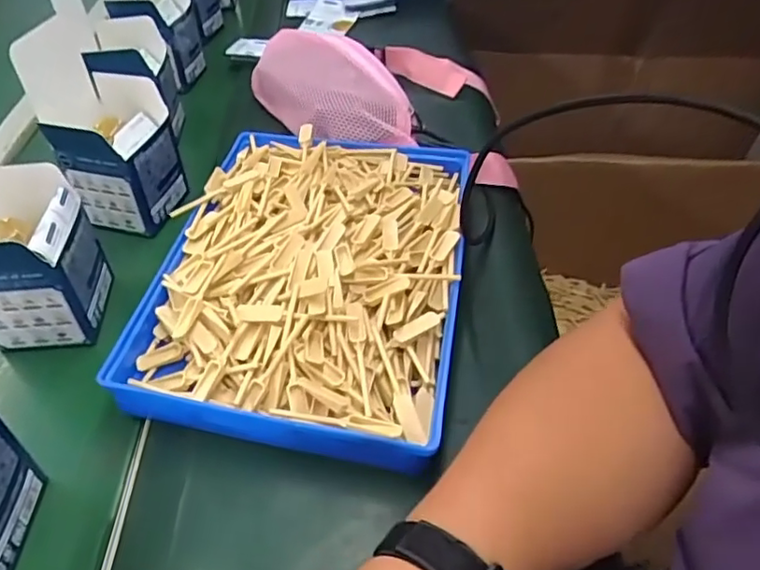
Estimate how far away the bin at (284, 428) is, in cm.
49.3
